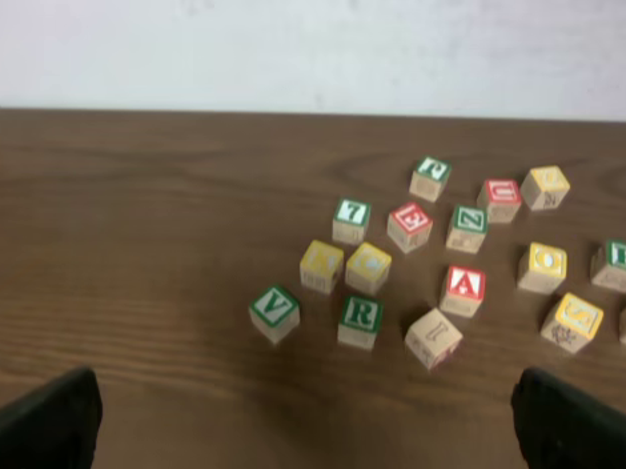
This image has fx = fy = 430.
Prompt: After a quarter turn to the right, which edge would the wooden cube at [570, 327] be closer to, the top or bottom?
Response: Bottom.

Prompt: If the wooden cube at [570, 327] were moved slightly rightward in the frame, would it get farther from the yellow cube at [369, 264] in the image?
Response: Yes.

Prompt: Would nudging the yellow cube at [369, 264] a little to the right in the camera's view make the gap between the yellow cube at [369, 264] and the gripper larger or smaller?
Response: Larger.

